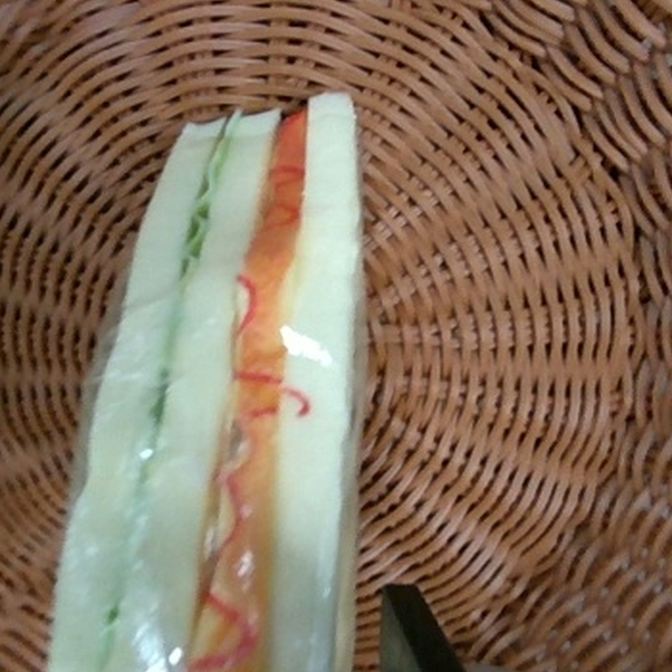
Relative to the TCP, is the basket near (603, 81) off to the right? Answer yes or no.
Yes.
Which direction, up or down in its own view, must the hand go to point right at the basket?
Up.
Going 0.7 inches along the direction the fingers point: short of the basket still? Answer yes or no.
Yes.
